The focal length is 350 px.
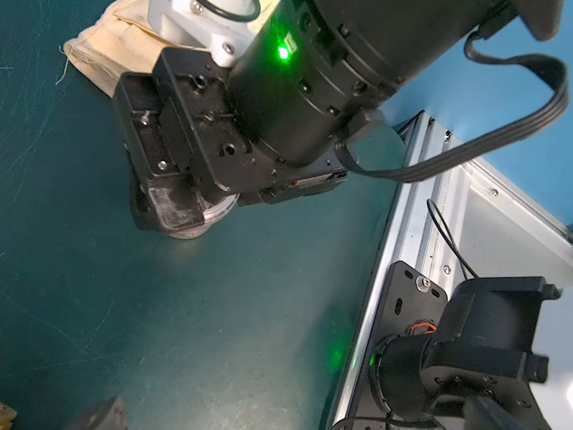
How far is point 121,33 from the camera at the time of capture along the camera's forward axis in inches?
12.03

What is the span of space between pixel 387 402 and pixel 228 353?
13.1 centimetres

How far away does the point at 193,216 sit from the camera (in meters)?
0.155

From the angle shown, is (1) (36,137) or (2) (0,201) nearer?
(2) (0,201)

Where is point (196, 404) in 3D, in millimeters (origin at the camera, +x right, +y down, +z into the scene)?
(-61, 121, 250)

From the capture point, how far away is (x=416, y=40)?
115mm

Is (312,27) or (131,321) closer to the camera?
(312,27)

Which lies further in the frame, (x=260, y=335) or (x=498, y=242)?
(x=498, y=242)

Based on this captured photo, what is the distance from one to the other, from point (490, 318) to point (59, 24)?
387 mm

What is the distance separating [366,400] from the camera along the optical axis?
28.9 cm

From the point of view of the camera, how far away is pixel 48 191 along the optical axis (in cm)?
25.5

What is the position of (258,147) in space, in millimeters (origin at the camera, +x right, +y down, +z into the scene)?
(-13, -28, 158)

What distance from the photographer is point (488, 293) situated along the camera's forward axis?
0.229m

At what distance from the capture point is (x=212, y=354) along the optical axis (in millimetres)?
264

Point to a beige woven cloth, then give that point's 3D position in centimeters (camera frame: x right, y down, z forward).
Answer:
(118, 41), at (-14.3, -13.8, 30.1)

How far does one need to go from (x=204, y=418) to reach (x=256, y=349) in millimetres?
55

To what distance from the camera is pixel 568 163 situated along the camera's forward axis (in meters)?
0.430

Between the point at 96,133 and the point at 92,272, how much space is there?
0.104m
